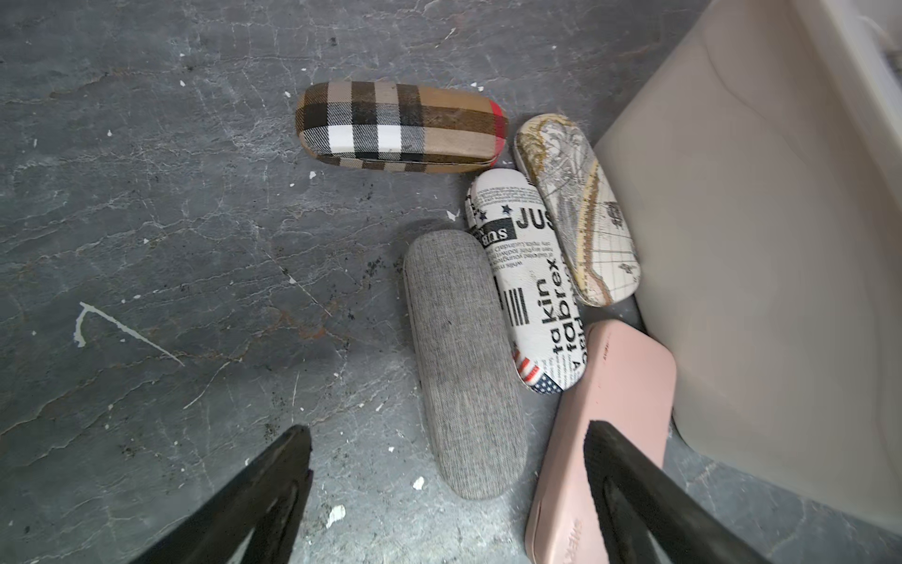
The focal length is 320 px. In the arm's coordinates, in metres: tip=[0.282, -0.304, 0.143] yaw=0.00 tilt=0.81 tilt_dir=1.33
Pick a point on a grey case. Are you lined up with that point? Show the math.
Grey case: at (465, 361)
Where the gripper would land if lowered straight down: (404, 409)
Offset right in the image ≈ 0.033 m
Offset up in the image ≈ 0.029 m
Image right, in the arm's axes = (cos(yaw), sin(yaw)) = (cos(0.00), sin(0.00)) = (1.000, 0.000)
Image up, in the arm's axes = (-sin(yaw), cos(yaw)) = (0.000, 1.000)
Move = offset right · image right + offset up · image up = 0.033 · (1.000, 0.000) + 0.029 · (0.000, 1.000) = (0.033, 0.029) m
New position = tip + move = (0.282, -0.304) + (0.033, 0.029) = (0.315, -0.275) m
Distance to move = √(0.033² + 0.029²) = 0.044 m
Lined up (within 0.02 m)? 0.044 ≥ 0.02, so no
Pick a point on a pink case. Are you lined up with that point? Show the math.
Pink case: at (621, 392)
Where the gripper would land if lowered straight down: (404, 409)
Offset right in the image ≈ 0.148 m
Offset up in the image ≈ 0.009 m
Image right, in the arm's axes = (cos(yaw), sin(yaw)) = (cos(0.00), sin(0.00)) = (1.000, 0.000)
Image up, in the arm's axes = (-sin(yaw), cos(yaw)) = (0.000, 1.000)
Move = offset right · image right + offset up · image up = 0.148 · (1.000, 0.000) + 0.009 · (0.000, 1.000) = (0.148, 0.009) m
New position = tip + move = (0.282, -0.304) + (0.148, 0.009) = (0.430, -0.295) m
Distance to move = √(0.148² + 0.009²) = 0.148 m
Lined up (within 0.02 m)? 0.148 ≥ 0.02, so no
